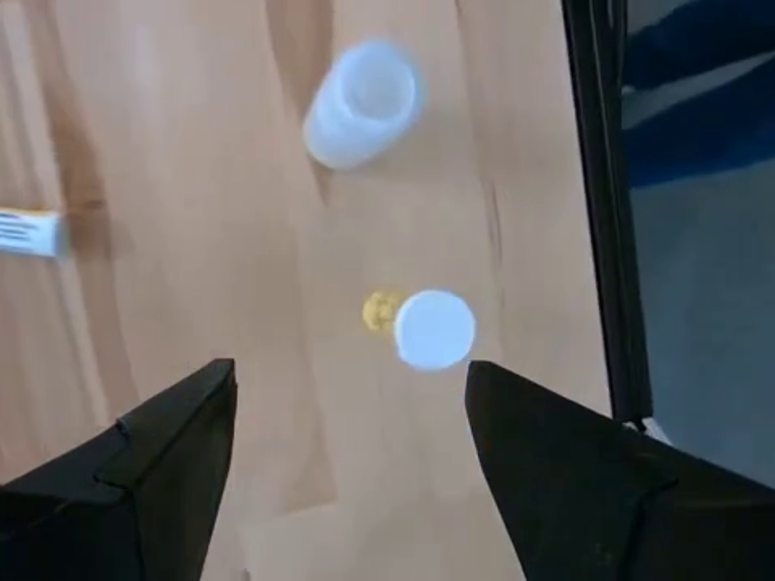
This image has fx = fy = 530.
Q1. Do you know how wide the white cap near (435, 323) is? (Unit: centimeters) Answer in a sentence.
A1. The true width of the white cap near (435, 323) is 2.7 centimeters.

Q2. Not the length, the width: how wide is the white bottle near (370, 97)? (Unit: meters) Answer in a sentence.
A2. In reality, the white bottle near (370, 97) is 0.030 meters wide.

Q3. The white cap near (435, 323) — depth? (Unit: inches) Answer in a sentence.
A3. Along the camera's viewing axis, the white cap near (435, 323) is 6.8 inches out.

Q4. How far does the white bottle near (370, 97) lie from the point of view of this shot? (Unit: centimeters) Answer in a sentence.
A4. The white bottle near (370, 97) has a depth from the camera of 16.4 centimeters.

